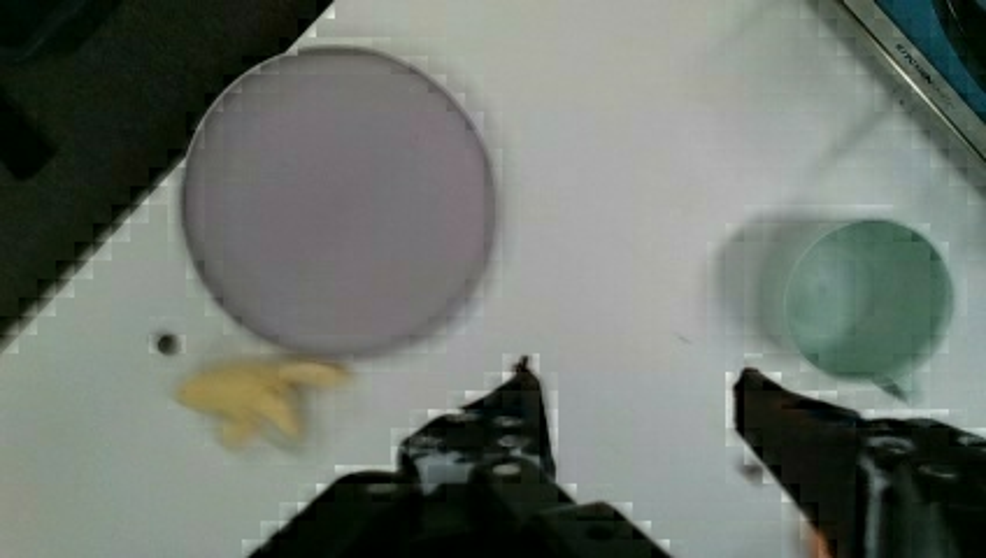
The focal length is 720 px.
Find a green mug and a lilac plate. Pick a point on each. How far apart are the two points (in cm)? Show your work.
Green mug: at (868, 298), depth ≈ 54.9 cm
Lilac plate: at (338, 198), depth ≈ 52.3 cm
Offset across the image ≈ 40.5 cm
Depth offset = 54.9 - 52.3 = 2.6 cm
Straight-line distance = √(offset across the image² + depth offset²) = √(40.5² + 2.6²) = 40.6 cm
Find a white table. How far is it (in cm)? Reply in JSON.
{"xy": [617, 149], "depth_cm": 56.1}
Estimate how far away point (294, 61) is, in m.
0.508
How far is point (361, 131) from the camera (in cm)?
52.1
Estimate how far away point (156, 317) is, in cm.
54.4
